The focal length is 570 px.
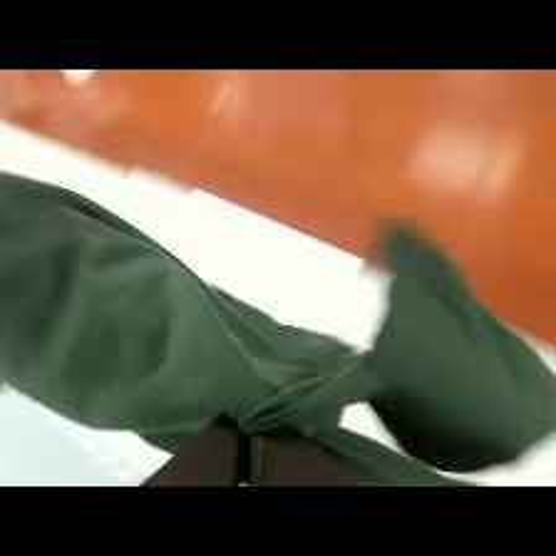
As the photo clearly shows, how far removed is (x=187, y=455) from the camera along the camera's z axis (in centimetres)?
14.7

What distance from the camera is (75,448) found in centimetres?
73.3

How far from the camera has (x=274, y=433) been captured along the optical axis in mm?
165

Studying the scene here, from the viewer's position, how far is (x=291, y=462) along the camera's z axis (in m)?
0.143

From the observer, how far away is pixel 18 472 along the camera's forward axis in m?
0.730

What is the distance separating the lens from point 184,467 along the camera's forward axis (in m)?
0.139
